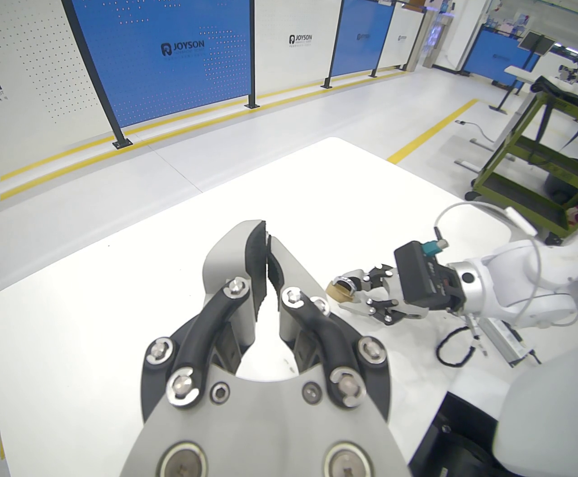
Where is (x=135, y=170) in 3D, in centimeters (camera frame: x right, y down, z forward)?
(-112.0, -49.8, 148.5)

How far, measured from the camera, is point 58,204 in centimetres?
120.6

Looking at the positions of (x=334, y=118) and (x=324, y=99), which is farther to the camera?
(x=324, y=99)

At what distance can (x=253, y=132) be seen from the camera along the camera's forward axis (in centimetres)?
202.5

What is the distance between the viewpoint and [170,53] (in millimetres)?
1590

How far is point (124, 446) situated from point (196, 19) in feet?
8.121

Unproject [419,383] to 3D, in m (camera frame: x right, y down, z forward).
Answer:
(0.190, 0.210, 0.309)

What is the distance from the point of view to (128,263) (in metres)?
0.378

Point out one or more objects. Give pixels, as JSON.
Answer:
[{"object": "green trolley", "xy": [519, 178]}]

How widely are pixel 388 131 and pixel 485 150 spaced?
3.909ft

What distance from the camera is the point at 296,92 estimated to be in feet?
9.326

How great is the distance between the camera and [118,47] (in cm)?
131.9

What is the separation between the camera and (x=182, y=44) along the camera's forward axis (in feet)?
5.284

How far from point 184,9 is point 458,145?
2931 mm

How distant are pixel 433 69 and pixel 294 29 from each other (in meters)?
4.365

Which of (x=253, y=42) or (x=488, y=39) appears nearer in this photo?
(x=253, y=42)

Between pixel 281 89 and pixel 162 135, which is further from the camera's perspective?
pixel 281 89

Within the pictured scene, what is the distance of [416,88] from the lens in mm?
3587
